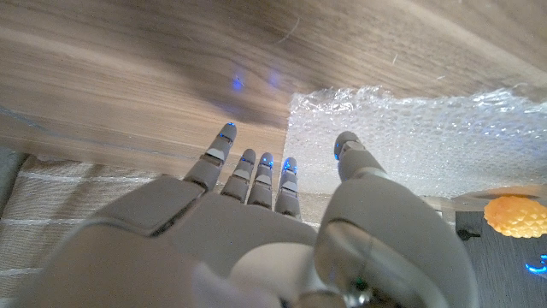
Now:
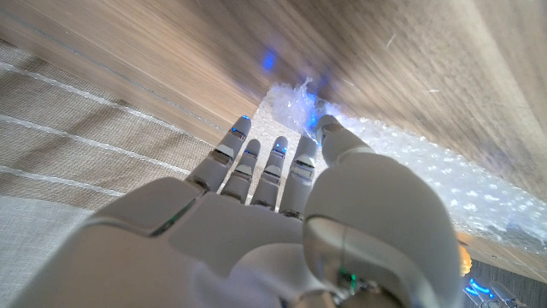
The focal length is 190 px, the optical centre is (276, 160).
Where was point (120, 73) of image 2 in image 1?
[188, 125]
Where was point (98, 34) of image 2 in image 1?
[179, 100]
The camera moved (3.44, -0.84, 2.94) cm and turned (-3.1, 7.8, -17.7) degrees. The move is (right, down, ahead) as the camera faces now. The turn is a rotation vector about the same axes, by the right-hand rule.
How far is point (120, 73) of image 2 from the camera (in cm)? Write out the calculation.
Same point in image 1: (188, 125)
Lens distortion: small, but non-square pixels can throw off triangulation
Depth by eye ~ 19.1 cm
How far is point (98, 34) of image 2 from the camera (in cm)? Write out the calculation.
Same point in image 1: (179, 100)
Lens distortion: small, but non-square pixels can throw off triangulation
Depth by eye ~ 14.0 cm
